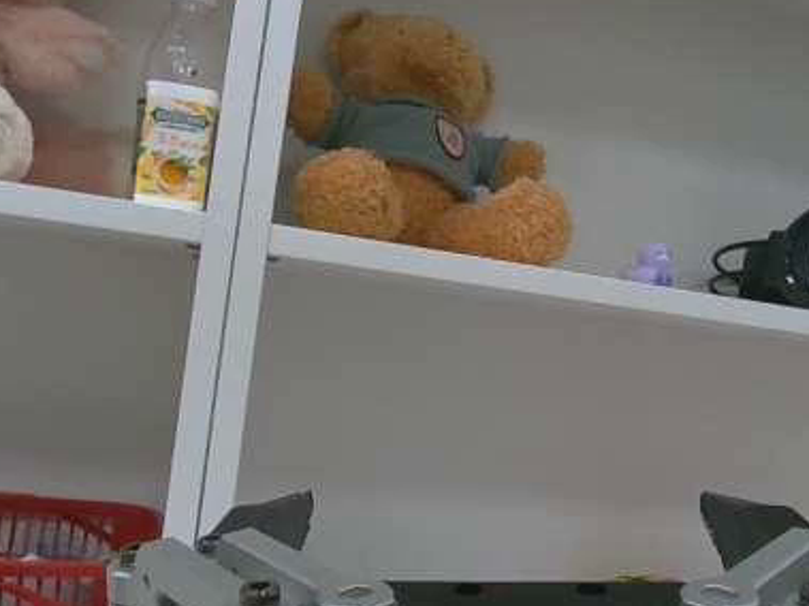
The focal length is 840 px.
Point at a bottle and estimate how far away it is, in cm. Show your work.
Location: (191, 107)
Edge pixels: (144, 86), (218, 96)
Span in the image = √((218 - 144)² + (96 - 86)²) = 75 px
Real span ≈ 4.4 cm
Depth = focal length · real span / span in the image = 840 · 4.4 / 75 = 49.3 cm
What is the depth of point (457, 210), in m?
0.627
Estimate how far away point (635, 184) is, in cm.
83.2
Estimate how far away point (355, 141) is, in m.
0.642
